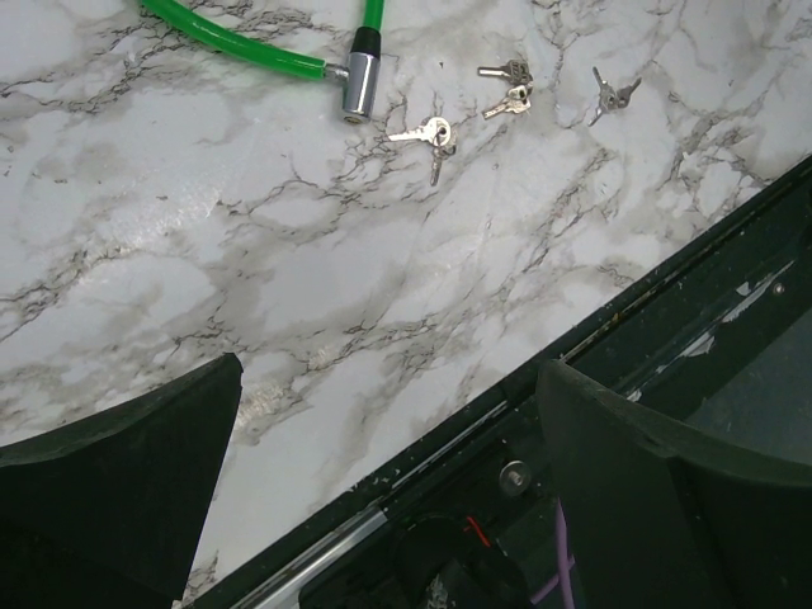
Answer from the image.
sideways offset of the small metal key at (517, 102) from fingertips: Right 89 mm
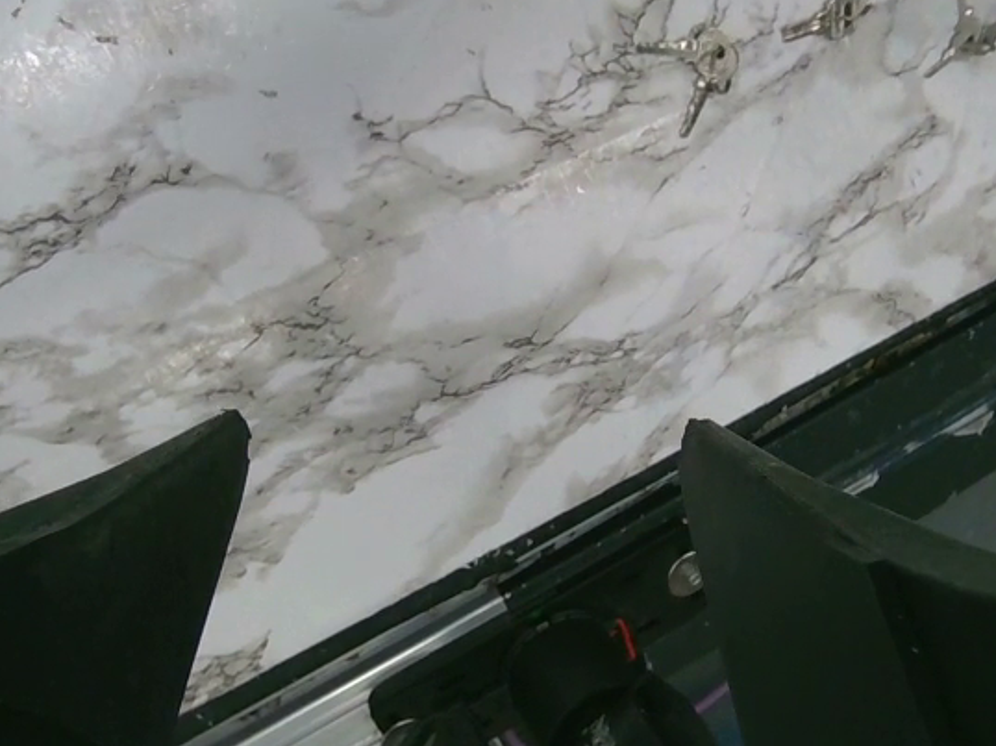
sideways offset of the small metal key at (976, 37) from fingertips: Right 257 mm
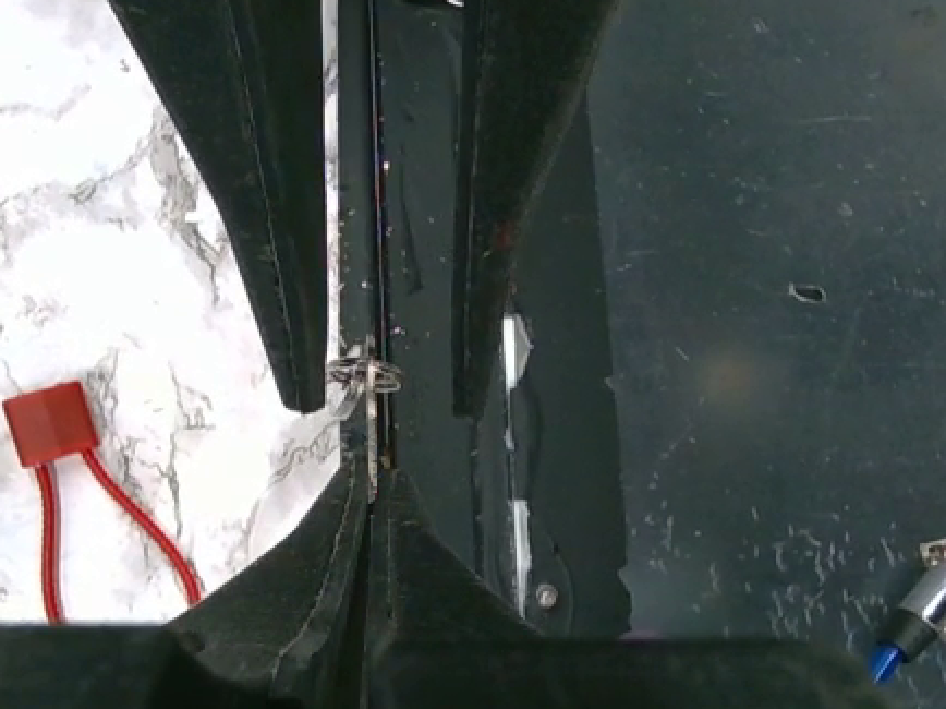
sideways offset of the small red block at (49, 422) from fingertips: Left 150 mm
